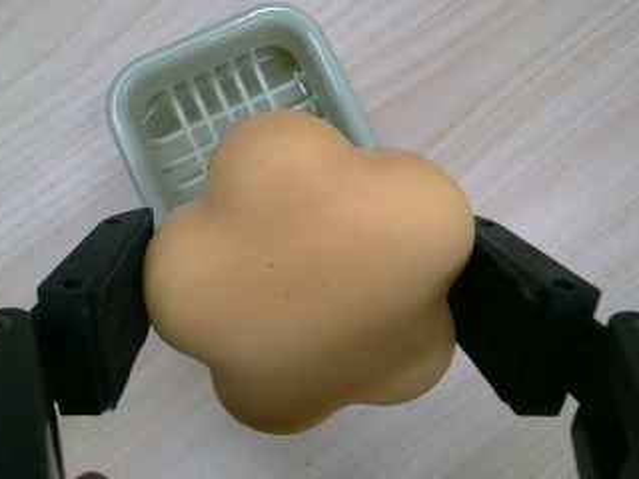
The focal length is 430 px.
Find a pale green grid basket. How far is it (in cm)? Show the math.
Location: (132, 94)
Edge pixels: (123, 154), (341, 65)
Size in pixels = sqrt((341 - 123)^2 + (154 - 65)^2) = 235 px
True size: about 8.6 cm
Depth = focal length * true size / size in pixels = 430 * 8.6 / 235 = 15.7 cm
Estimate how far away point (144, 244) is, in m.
0.09
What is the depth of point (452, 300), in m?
0.09
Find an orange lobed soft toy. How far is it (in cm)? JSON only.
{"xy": [306, 270], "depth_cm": 7.7}
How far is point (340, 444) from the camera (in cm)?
18.3
